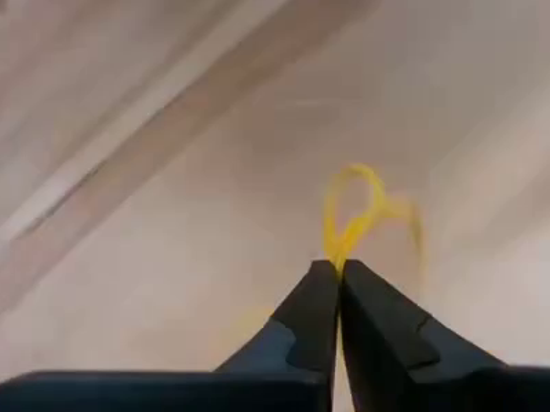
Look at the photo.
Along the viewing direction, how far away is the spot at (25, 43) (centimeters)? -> about 12.3cm
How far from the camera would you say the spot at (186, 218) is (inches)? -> about 5.7in
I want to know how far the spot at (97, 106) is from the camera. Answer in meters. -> about 0.130m
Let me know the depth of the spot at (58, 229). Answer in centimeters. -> about 14.0cm
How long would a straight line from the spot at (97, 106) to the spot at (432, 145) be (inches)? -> about 4.2in
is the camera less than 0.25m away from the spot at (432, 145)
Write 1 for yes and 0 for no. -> 1
